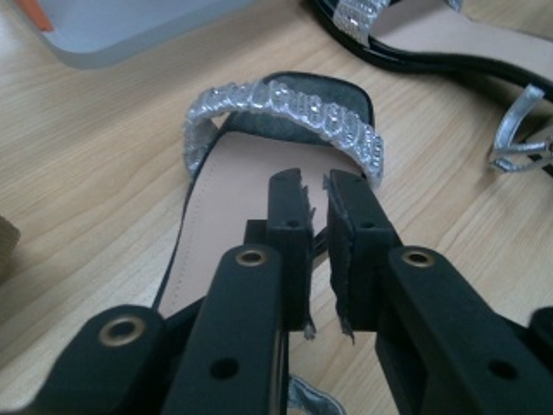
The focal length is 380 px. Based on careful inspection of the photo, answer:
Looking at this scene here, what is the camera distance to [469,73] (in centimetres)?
26.5

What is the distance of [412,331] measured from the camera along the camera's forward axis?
6.3 cm

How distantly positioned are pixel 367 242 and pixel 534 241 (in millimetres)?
175

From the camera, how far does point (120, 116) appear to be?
0.709 feet

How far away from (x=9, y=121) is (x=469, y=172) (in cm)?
26.3

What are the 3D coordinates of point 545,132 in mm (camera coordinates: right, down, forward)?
(162, -45, 219)

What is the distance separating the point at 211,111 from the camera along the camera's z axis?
0.554ft

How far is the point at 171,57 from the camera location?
0.795 ft

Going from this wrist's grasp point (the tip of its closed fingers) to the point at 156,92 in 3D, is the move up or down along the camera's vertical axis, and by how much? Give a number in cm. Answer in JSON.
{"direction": "up", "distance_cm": 6.4}

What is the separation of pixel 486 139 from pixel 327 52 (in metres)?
0.121

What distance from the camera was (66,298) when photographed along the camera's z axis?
0.166 m

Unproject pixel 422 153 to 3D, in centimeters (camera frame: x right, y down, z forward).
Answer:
(8.9, -3.3, 22.5)

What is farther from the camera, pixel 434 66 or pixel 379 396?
pixel 434 66

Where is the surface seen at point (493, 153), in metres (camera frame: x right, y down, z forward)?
(0.122, -0.031, 0.206)

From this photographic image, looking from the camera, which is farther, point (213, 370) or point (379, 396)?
point (379, 396)

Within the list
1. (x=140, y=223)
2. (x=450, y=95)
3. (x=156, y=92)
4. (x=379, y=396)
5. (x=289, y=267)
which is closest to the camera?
(x=289, y=267)

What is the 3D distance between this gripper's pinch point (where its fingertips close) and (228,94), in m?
0.083

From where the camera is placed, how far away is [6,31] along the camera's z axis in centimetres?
23.8

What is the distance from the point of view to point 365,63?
25.9cm

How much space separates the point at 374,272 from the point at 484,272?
14.0cm

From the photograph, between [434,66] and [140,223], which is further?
[434,66]

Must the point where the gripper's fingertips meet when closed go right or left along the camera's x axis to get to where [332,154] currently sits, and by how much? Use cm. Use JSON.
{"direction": "right", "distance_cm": 2.1}

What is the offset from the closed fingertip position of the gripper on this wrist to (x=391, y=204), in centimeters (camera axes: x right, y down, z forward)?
(5.5, 0.3, 9.8)

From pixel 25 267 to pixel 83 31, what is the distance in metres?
0.148

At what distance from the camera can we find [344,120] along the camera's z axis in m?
0.176

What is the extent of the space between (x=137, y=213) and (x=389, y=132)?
154 mm

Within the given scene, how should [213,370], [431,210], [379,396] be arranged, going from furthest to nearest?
[431,210] → [379,396] → [213,370]
